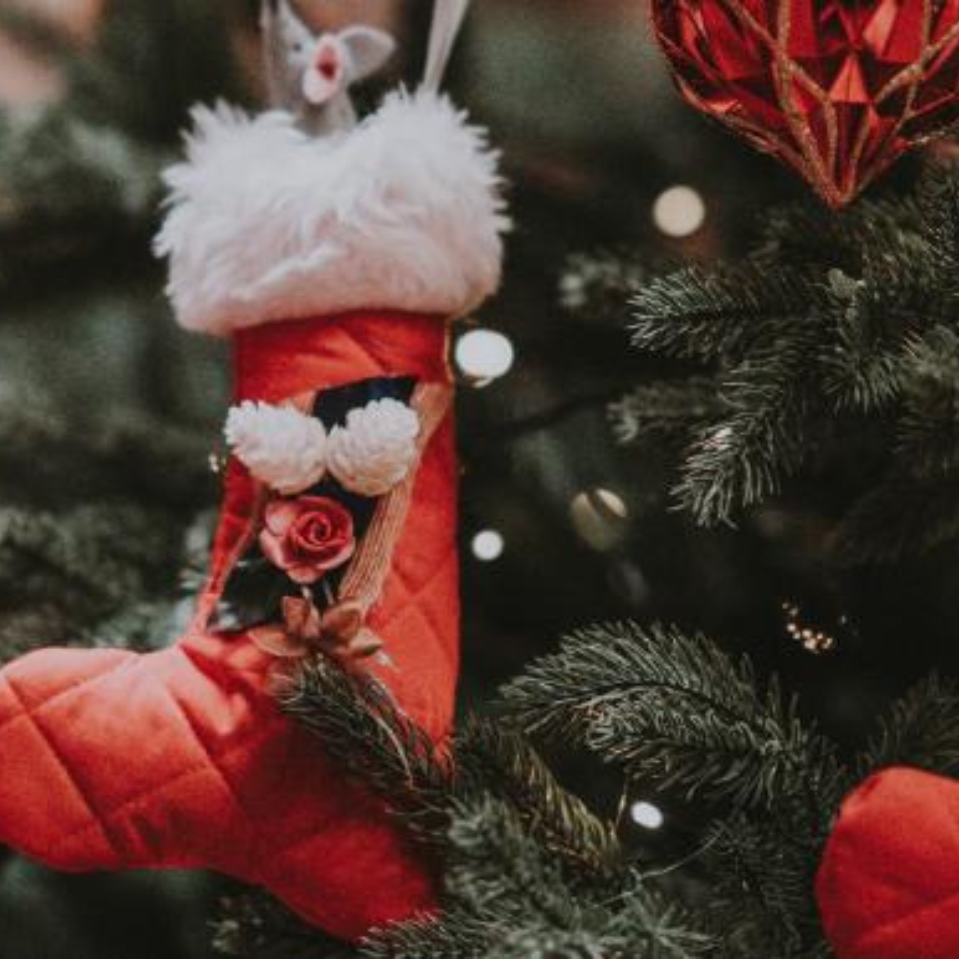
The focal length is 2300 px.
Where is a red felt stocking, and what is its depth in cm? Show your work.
Location: (286, 520)
Endpoints: (182, 863), (406, 95)
Apparent size = √((406 − 182)² + (863 − 95)²) = 800 px
True size ≈ 18.9 cm
Depth = focal length × true size ÷ apparent size = 2300 × 18.9 ÷ 800 = 54.3 cm
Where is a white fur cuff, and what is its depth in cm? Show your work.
Location: (331, 217)
Endpoints: (155, 239), (500, 199)
Apparent size = √((500 − 155)² + (239 − 199)²) = 347 px
True size ≈ 8.4 cm
Depth = focal length × true size ÷ apparent size = 2300 × 8.4 ÷ 347 = 55.7 cm
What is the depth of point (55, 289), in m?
0.76
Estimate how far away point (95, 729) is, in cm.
53.6
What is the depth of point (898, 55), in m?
0.50
